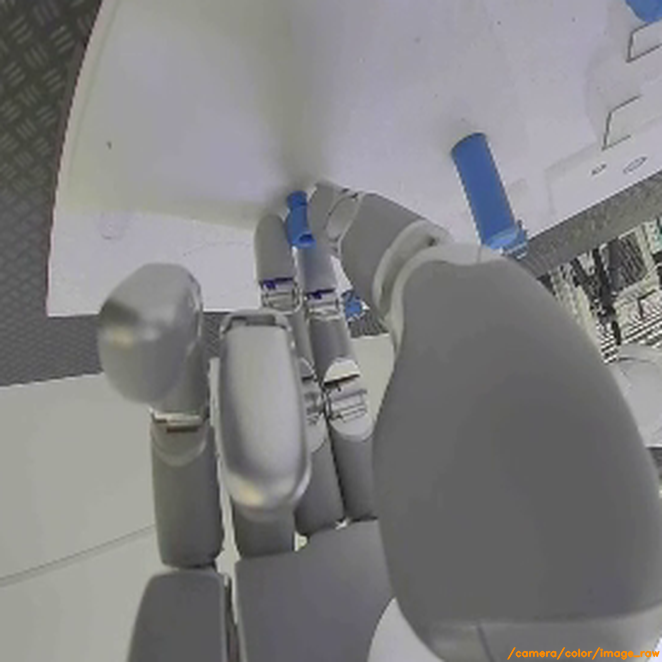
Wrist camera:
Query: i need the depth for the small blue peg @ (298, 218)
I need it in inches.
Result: About 5.0 in
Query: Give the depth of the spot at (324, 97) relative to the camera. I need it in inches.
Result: About 3.8 in
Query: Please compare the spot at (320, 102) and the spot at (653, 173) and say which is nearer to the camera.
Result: The spot at (320, 102)
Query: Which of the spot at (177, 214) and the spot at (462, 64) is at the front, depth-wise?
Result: The spot at (462, 64)
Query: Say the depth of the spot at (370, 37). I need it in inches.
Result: About 3.1 in
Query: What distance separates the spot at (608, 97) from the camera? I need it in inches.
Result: About 3.7 in
